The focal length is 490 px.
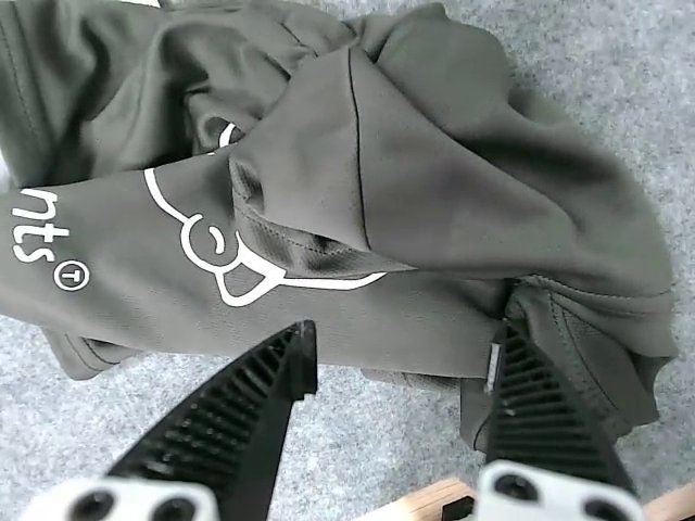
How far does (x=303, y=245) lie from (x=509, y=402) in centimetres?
10.5

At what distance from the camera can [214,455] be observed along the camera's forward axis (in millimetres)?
87

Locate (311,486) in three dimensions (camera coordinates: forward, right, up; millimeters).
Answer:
(233, -11, -108)

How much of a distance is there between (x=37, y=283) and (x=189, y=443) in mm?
145

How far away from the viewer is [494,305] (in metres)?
0.185

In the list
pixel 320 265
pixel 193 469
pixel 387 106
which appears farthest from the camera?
pixel 320 265

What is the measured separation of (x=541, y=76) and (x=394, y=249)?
103 millimetres

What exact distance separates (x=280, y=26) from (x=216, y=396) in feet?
0.524

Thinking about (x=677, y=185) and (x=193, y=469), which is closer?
(x=193, y=469)

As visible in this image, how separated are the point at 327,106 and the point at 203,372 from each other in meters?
0.140

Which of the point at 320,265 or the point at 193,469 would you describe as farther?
the point at 320,265

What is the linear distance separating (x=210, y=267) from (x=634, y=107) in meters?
0.185

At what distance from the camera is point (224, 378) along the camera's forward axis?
0.106 m

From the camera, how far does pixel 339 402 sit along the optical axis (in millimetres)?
228

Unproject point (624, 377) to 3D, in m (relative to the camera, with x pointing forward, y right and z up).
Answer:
(0.175, 0.102, -0.043)

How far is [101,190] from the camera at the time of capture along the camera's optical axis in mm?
198

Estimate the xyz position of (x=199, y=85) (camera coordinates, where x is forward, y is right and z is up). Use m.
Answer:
(0.210, -0.057, 0.072)

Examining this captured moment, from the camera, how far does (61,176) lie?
0.707ft

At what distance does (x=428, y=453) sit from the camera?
225 mm

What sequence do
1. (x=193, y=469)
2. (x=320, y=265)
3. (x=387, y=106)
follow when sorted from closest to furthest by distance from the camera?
(x=193, y=469) → (x=387, y=106) → (x=320, y=265)

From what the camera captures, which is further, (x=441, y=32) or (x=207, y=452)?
(x=441, y=32)

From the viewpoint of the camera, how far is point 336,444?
0.755 feet

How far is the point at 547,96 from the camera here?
8.03 inches
